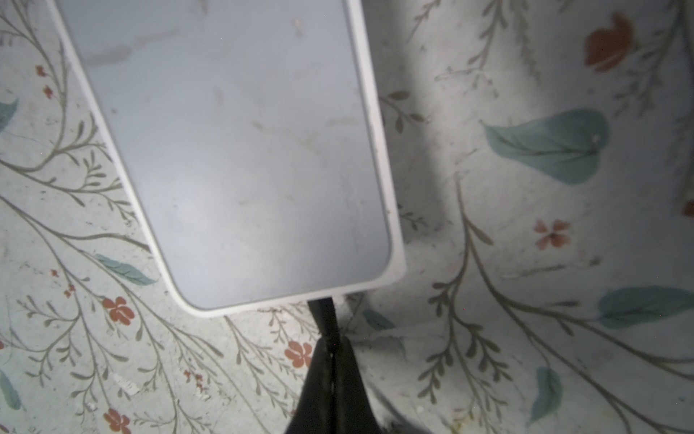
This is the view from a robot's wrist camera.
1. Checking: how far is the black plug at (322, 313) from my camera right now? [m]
0.086
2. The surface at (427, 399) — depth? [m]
0.101
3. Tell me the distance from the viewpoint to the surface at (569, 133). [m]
0.070
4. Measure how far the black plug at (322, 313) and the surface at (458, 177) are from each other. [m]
0.062
